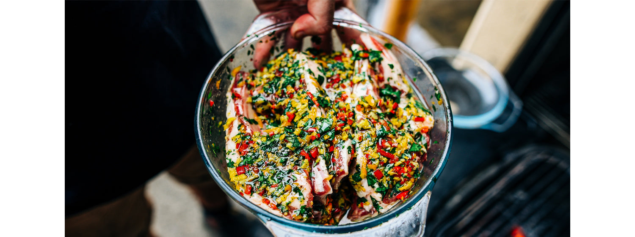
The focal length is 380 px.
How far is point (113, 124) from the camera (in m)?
0.483
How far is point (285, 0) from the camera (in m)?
0.490
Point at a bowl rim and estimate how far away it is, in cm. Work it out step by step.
Location: (322, 227)
Edge pixels: (196, 142), (451, 136)
Size in pixels = √((451 − 196)² + (142 − 136)²) = 255 px
Real size ≈ 23.0 cm
Distance from the camera = focal length × real size ÷ size in pixels = 380 × 23.0 ÷ 255 = 34.3 cm
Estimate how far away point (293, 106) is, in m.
0.385
